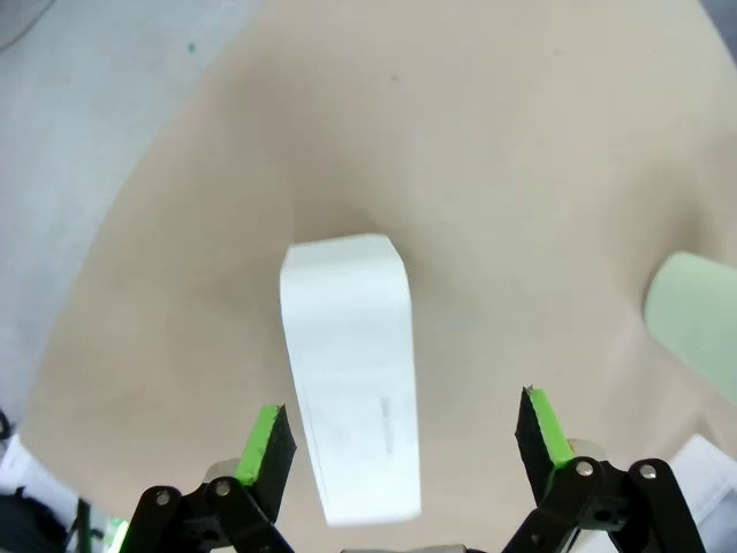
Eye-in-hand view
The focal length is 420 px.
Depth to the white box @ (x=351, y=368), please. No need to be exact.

About 0.16 m from the camera.

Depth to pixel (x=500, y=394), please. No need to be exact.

About 0.26 m from the camera.

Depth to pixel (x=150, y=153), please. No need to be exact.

About 0.19 m from the camera.

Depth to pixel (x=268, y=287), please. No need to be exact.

About 0.22 m from the camera.

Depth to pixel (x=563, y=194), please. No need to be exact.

About 0.22 m from the camera.

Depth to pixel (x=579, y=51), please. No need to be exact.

About 0.20 m from the camera.

